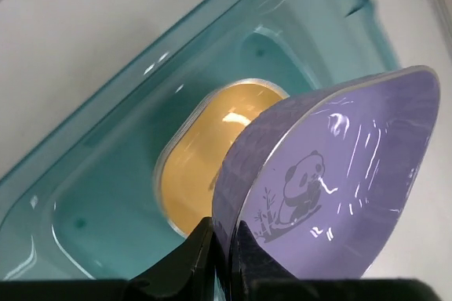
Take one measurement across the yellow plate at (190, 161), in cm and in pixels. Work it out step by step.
Actual size ≈ 13.0 cm
Edge pixels: (165, 215), (253, 79)
Apparent size = √((253 - 165)² + (215 - 79)²) = 162 px
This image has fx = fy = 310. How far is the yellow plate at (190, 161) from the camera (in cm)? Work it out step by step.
Distance from the camera = focal length × actual size / apparent size = 310 × 13.0 / 162 = 24.9 cm
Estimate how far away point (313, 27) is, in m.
0.327
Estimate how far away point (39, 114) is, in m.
0.242
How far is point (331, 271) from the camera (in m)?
0.202
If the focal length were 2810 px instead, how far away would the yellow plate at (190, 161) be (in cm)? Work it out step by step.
Distance from the camera = focal length × actual size / apparent size = 2810 × 13.0 / 162 = 225.5 cm
